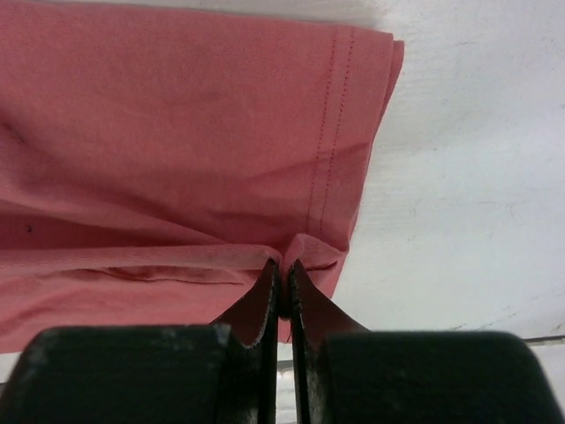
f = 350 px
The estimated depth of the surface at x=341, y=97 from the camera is 0.155m.
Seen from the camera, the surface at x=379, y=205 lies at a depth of 0.205m.
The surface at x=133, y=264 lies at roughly 0.193m from the camera.
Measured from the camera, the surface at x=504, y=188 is 0.203m away.
